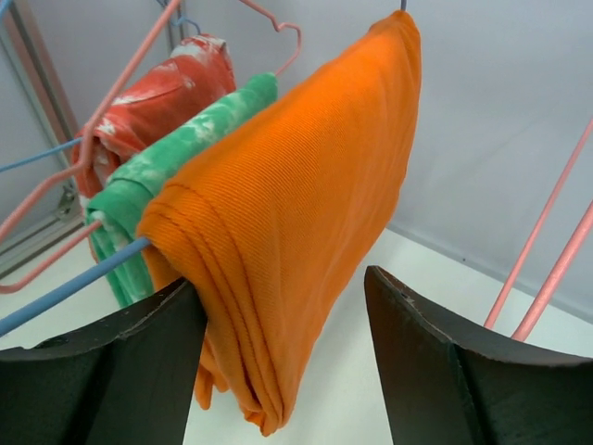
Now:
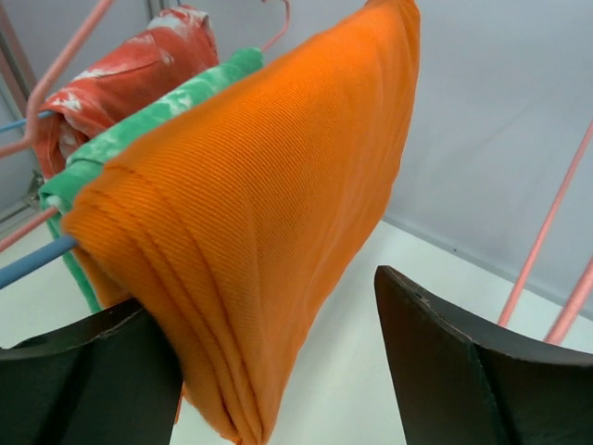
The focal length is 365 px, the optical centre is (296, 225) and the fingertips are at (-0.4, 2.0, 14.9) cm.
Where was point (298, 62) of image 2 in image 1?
[311, 92]
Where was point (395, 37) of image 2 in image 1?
[396, 59]
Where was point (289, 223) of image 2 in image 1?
[306, 226]
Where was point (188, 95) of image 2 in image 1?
[211, 120]
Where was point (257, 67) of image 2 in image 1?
[271, 91]
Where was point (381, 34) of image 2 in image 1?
[383, 59]
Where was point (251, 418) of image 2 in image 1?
[272, 394]
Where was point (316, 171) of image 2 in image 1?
[327, 182]
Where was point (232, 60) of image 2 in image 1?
[248, 85]
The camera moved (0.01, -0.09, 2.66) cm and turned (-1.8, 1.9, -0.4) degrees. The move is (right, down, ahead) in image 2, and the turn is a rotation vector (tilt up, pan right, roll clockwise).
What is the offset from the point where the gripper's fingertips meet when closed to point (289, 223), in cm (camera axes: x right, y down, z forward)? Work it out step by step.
In image 1: (306, 226)
Lens distortion: small
Corrected for the turn = (306, 226) rotated by (1.8, -1.9, 0.4) degrees = (294, 215)
Disparity in y = 215 − 223 = -8 px, too small to triangulate
Estimated depth ≈ 13.4 cm
Right of the camera = (x − centre x) × depth ÷ focal length = (289 − 296) × 13.4 ÷ 365 = -0.3 cm
Down from the camera = (y − centre y) × depth ÷ focal length = (223 − 225) × 13.4 ÷ 365 = -0.1 cm
From the fingertips = (right, down, depth) − fingertips = (-0.3, -0.1, 13.4) − (-0.4, 2.0, 14.9) = (0.1, -2.1, -1.5) cm
Between the fingers? no
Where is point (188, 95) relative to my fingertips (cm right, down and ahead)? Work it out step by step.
In image 1: (211, 120)
Lens distortion: small
Corrected for the turn = (211, 120) rotated by (1.8, -1.9, 0.4) degrees = (198, 106)
Disparity in y = 106 − 95 = 11 px
Pixels from centre = 106 − 225 = -119 px
Depth = (focal length × move down − pixels from centre × move ahead) ÷ disparity = (365 × (-0.09) − (-119) × 2.66) ÷ 11 = (-32.85 − (-316.54)) ÷ 11 = 283.69 ÷ 11 = 25.8 cm
Right of the camera = (x − centre x) × depth ÷ focal length = (188 − 296) × 25.8 ÷ 365 = -7.6 cm
Down from the camera = (y − centre y) × depth ÷ focal length = (95 − 225) × 25.8 ÷ 365 = -9.2 cm
From the fingertips = (right, down, depth) − fingertips = (-7.6, -9.2, 25.8) − (-0.4, 2.0, 14.9) = (-7.2, -11.2, 10.9) cm
Between the fingers? no
